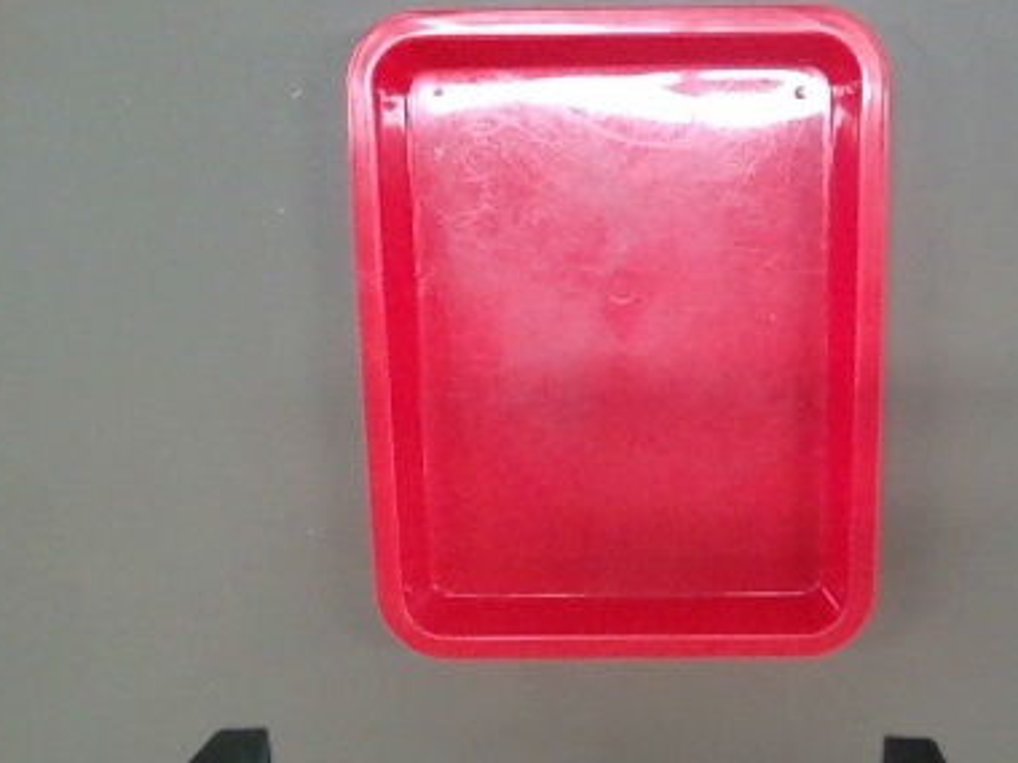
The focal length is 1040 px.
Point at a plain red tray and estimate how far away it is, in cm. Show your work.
Position in the image: (395, 327)
Opposite edges: (617, 12), (617, 657)
Size in the image = 657 - 12 = 645 px
True size ≈ 33.0 cm
Distance = focal length × true size / size in the image = 1040 × 33.0 / 645 = 53.2 cm
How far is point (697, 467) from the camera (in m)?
0.563
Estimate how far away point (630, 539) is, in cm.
57.0
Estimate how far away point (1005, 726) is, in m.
0.588
